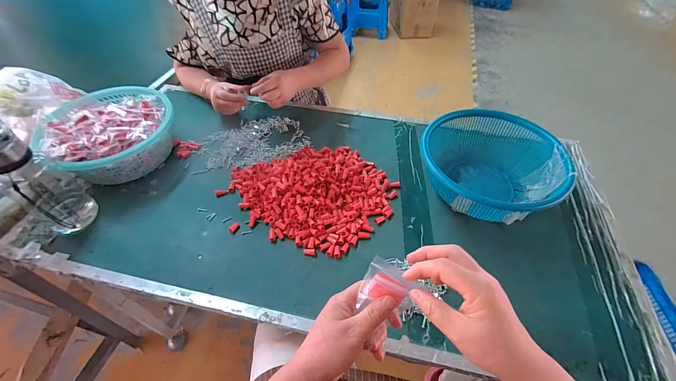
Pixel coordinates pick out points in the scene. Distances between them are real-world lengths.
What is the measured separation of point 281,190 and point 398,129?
38.6cm

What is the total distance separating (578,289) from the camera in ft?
1.771

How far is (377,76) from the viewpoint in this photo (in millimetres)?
2550

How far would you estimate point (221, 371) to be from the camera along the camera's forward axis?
111.6cm

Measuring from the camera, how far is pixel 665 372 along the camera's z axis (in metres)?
0.462

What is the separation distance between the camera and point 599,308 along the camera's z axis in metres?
0.522

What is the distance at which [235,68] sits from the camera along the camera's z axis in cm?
88.1

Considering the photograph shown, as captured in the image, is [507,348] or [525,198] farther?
[525,198]

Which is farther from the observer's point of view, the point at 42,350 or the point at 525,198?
the point at 42,350

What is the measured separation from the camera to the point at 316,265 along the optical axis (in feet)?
1.875

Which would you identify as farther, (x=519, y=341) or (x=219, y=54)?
(x=219, y=54)

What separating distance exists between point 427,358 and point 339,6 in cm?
240.2

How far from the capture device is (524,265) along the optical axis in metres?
0.576

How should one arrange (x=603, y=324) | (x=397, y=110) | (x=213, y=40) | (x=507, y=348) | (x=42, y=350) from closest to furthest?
(x=507, y=348)
(x=603, y=324)
(x=213, y=40)
(x=42, y=350)
(x=397, y=110)

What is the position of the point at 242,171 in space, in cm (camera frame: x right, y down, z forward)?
(-21.9, -4.4, 70.2)

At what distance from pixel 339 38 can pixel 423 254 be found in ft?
2.585

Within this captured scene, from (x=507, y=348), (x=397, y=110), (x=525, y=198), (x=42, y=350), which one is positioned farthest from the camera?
(x=397, y=110)

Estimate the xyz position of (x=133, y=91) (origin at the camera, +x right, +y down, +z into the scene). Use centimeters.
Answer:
(-52.8, -25.5, 78.7)

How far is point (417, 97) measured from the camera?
2275 millimetres

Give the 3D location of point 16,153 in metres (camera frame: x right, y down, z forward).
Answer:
(-0.527, -0.060, 0.500)

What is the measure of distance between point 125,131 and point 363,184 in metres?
0.537

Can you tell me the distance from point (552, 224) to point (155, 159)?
0.881 metres

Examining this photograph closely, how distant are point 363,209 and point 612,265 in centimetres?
47.5
